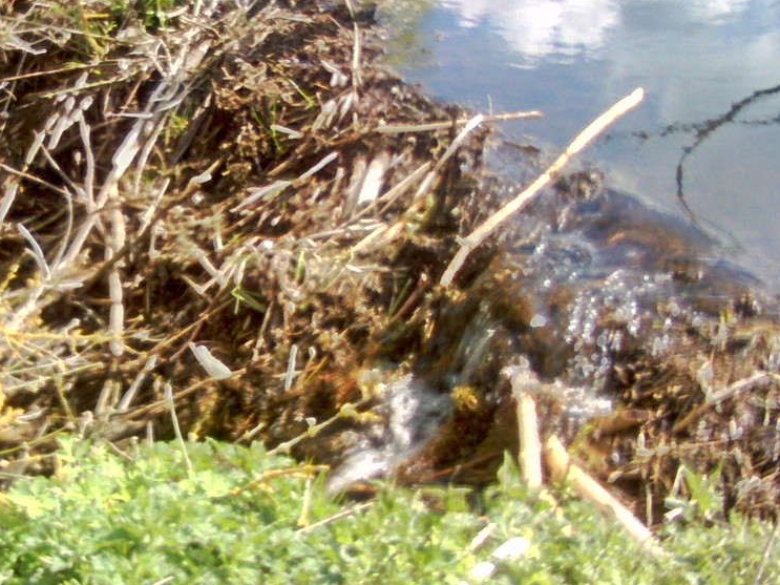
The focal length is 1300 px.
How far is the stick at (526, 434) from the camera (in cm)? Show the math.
Endpoints: (526, 391), (531, 488)
True size ≈ 25.8 cm
Size in the image = √((531 - 526)² + (488 - 391)²) = 97 px
Depth = focal length × true size / size in the image = 1300 × 25.8 / 97 = 345.8 cm
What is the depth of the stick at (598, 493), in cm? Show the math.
Endpoints: (545, 441), (659, 556)
True size ≈ 38.6 cm
Size in the image = √((659 - 545)² + (556 - 441)²) = 162 px
Depth = focal length × true size / size in the image = 1300 × 38.6 / 162 = 309.8 cm
